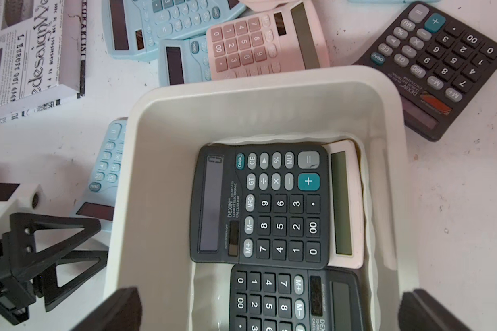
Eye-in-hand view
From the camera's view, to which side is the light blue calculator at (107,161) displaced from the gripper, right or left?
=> left
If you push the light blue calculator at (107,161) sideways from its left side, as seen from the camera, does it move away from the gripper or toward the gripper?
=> toward the gripper
